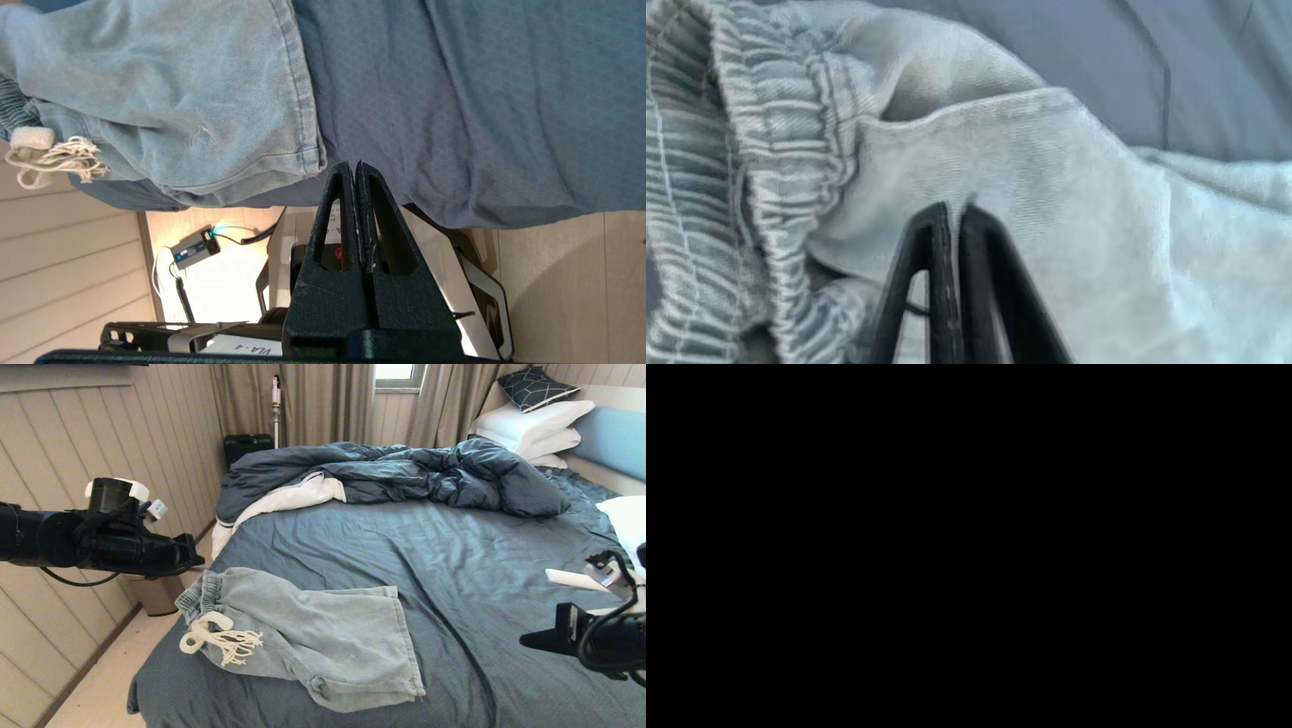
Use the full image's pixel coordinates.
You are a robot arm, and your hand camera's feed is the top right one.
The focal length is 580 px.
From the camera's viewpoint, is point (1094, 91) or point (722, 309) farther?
point (1094, 91)

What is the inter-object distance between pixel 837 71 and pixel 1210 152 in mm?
299

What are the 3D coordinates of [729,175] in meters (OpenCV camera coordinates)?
(-0.074, -0.002, 0.170)

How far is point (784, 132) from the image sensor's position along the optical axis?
17.0 cm

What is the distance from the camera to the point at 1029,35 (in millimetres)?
353

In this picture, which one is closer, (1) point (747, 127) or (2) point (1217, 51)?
(1) point (747, 127)

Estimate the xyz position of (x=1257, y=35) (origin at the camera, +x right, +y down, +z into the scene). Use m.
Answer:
(0.199, -0.100, 0.438)

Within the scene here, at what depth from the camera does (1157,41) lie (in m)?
0.405

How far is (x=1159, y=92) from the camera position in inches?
15.99

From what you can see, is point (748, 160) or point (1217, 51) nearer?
point (748, 160)

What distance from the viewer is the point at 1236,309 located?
0.359 metres

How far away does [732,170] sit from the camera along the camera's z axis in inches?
6.69

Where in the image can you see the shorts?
(1044, 269)

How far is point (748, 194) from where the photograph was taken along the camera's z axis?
0.166m

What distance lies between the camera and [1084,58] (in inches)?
14.82

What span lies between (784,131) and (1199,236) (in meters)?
0.263

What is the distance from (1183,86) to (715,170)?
329 millimetres

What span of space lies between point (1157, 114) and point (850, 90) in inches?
10.73
